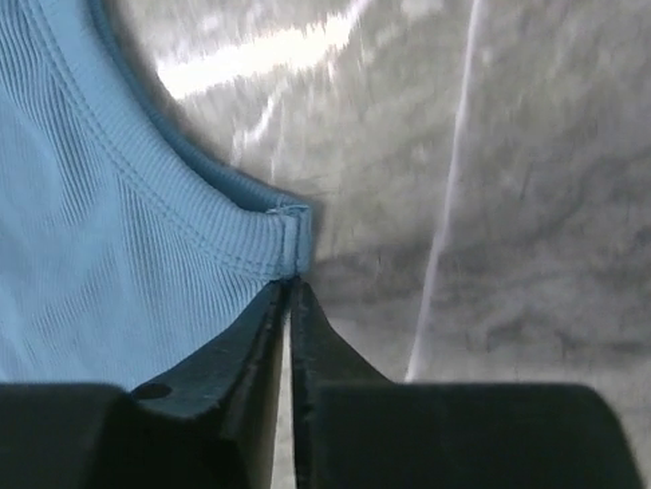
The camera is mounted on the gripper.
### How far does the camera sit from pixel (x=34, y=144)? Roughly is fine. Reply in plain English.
Roughly 0.15 metres.

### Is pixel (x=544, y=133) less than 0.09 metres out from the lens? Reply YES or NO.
NO

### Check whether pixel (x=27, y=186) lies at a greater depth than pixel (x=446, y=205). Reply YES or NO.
YES

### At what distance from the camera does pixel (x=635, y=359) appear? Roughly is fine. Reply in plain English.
Maybe 0.14 metres.

